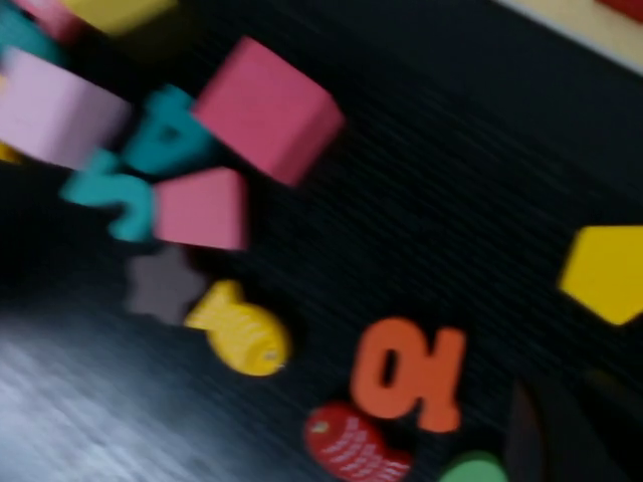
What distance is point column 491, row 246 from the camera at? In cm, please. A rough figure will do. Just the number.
25

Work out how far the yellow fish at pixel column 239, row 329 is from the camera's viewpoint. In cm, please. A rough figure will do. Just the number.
26

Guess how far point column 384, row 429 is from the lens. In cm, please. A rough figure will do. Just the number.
26

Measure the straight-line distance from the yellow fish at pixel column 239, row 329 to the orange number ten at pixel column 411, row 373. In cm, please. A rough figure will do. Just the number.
8

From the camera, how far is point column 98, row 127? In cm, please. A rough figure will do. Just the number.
28

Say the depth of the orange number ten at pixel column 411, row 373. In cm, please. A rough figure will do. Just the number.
25

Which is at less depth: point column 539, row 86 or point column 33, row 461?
point column 539, row 86

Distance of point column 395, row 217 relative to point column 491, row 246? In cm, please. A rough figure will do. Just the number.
4

